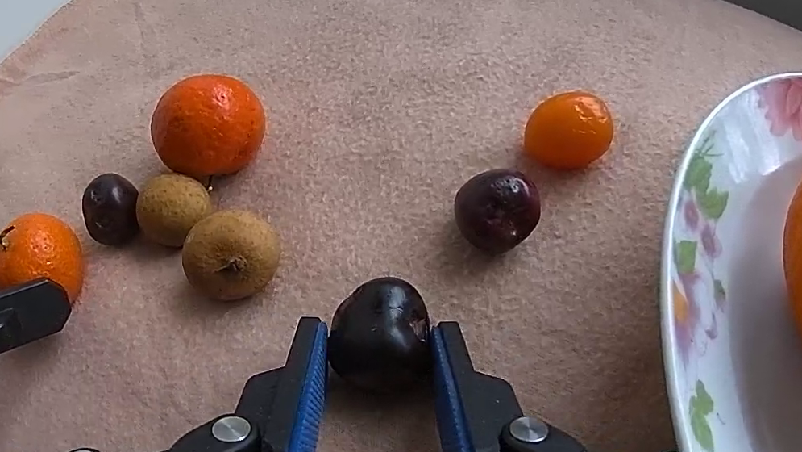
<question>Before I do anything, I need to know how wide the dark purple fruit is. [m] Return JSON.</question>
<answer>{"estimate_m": 0.024}</answer>
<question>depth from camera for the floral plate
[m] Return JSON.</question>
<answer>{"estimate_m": 0.084}</answer>
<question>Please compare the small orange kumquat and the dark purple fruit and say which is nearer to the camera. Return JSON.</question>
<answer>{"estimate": "dark purple fruit"}</answer>
